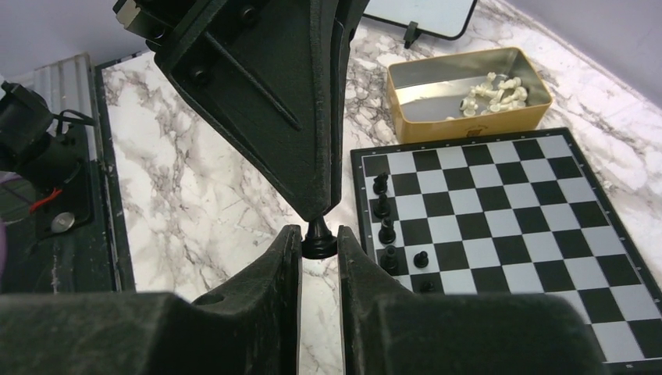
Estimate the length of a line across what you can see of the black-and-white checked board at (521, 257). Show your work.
True size ≈ 24.8 cm
Edges: (396, 271), (634, 246)
Size in the image = √((634 - 396)² + (271 - 246)²) = 239 px
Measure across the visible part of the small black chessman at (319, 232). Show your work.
True size ≈ 1.7 cm
Edges: (319, 216), (319, 258)
Size in the image = 258 - 216 = 42 px
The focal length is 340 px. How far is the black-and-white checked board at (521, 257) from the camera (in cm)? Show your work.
Depth = focal length × true size / size in the image = 340 × 24.8 / 239 = 35.3 cm
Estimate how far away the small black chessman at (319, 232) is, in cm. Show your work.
Depth = focal length × true size / size in the image = 340 × 1.7 / 42 = 13.8 cm
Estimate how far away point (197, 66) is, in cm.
12.9
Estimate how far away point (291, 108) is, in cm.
12.9
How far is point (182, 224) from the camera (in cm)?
42.9
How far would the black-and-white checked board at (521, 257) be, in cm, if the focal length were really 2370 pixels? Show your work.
Depth = focal length × true size / size in the image = 2370 × 24.8 / 239 = 245.9 cm
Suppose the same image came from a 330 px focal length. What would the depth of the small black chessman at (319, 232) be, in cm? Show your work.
Depth = focal length × true size / size in the image = 330 × 1.7 / 42 = 13.4 cm
